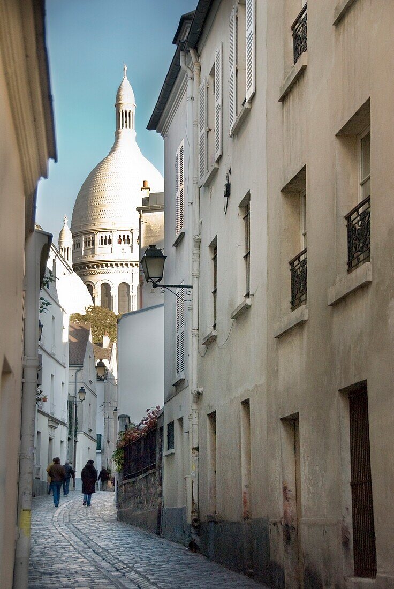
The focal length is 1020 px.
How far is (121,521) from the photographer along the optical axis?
79.3 ft

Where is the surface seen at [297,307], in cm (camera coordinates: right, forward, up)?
(106, 1080, -13)

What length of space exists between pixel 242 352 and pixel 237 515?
2058 millimetres

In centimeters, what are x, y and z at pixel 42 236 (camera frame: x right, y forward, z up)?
(-150, 991, 56)

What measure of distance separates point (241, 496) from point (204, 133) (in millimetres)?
6672

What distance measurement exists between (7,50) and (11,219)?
176cm

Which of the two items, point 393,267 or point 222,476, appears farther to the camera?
point 222,476

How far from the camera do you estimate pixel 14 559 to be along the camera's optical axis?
9.04 metres

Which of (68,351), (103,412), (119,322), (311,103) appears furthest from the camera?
(103,412)

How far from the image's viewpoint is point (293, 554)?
33.2 ft

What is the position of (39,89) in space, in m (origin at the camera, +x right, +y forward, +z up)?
(-0.98, 6.33, 1.27)

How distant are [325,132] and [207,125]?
747cm

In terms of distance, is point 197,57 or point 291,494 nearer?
point 291,494

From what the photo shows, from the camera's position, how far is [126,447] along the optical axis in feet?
81.5

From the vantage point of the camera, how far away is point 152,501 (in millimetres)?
20391

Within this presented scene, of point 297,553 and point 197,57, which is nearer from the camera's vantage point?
point 297,553

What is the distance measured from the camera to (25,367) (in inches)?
372

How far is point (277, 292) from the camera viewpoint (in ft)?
37.1

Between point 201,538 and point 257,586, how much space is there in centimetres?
449

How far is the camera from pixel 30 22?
5.40m

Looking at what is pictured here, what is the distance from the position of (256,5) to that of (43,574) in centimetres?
746

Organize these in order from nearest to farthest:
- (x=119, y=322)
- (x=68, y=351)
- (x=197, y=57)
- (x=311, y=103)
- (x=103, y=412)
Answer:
(x=311, y=103)
(x=197, y=57)
(x=119, y=322)
(x=68, y=351)
(x=103, y=412)

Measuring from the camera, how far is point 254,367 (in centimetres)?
1238
